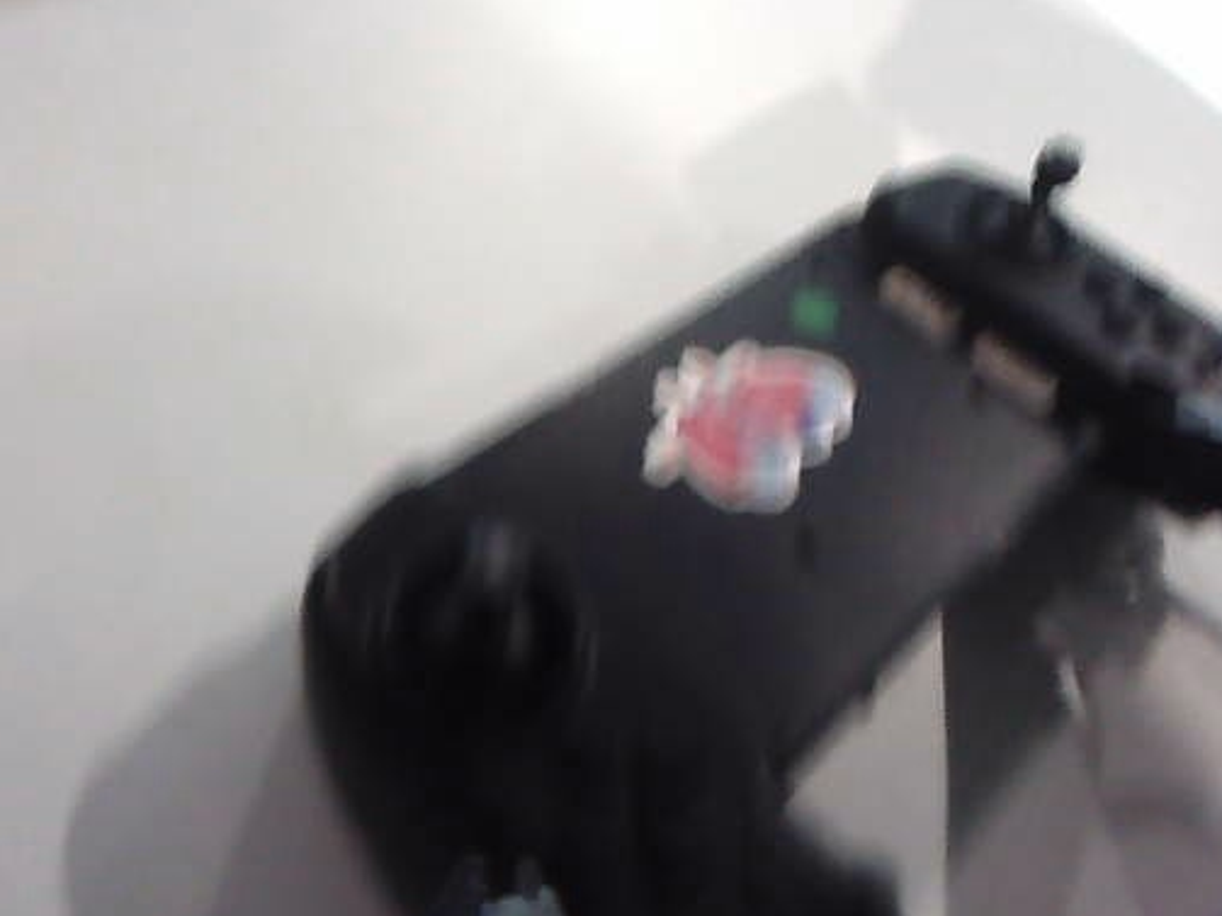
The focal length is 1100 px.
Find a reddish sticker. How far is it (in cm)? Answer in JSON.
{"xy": [751, 421], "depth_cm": 21.9}
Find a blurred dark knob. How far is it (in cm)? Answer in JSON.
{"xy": [496, 598], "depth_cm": 16.4}
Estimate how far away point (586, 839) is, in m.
0.154
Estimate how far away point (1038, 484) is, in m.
0.233
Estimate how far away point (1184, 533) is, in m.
0.284
